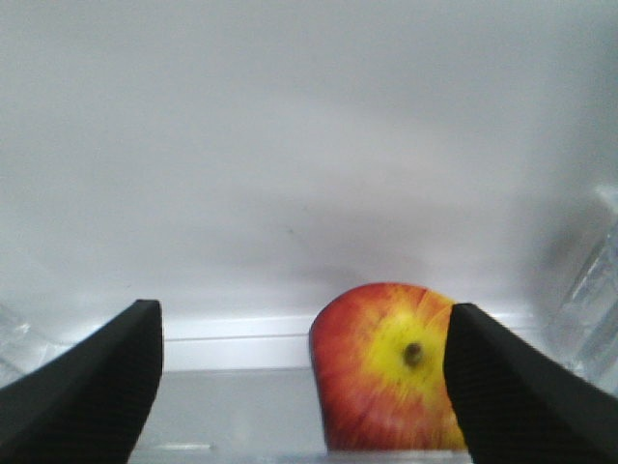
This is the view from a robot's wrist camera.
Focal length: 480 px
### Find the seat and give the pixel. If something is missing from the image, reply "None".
None

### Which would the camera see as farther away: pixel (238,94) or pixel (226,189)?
pixel (226,189)

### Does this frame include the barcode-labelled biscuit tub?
no

